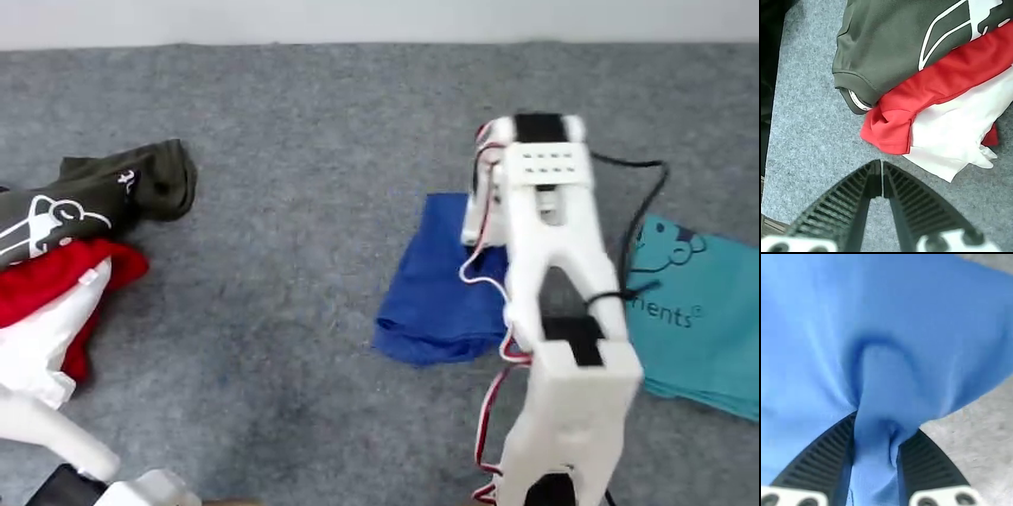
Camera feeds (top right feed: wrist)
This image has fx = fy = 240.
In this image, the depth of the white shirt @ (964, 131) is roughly 23 centimeters.
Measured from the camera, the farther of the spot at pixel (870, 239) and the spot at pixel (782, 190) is the spot at pixel (782, 190).
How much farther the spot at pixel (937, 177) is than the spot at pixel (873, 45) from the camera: 5 centimeters.
